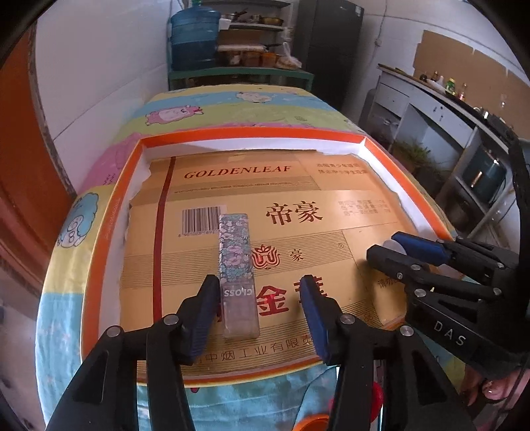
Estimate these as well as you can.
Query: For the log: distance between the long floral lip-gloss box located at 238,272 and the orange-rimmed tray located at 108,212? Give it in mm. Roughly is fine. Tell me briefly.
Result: Close to 106 mm.
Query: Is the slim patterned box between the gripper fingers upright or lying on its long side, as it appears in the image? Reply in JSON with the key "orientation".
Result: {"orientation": "upright"}
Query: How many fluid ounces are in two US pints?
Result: 32 US fluid ounces
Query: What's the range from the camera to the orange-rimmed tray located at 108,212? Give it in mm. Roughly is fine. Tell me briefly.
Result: Estimated at 120 mm.
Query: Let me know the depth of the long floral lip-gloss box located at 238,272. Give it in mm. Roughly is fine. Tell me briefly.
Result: About 113 mm from the camera.
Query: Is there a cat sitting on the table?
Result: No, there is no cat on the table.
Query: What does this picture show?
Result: A black gripper reaches toward a narrow patterned box standing in an orange-rimmed tray lined with printed cardboard, on a table with a colourful animal-print cloth.
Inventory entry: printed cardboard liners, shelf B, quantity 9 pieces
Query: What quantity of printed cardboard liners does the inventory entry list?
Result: The entry lists 9 pieces.
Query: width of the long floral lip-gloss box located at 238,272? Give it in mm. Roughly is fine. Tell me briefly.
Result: Close to 19 mm.
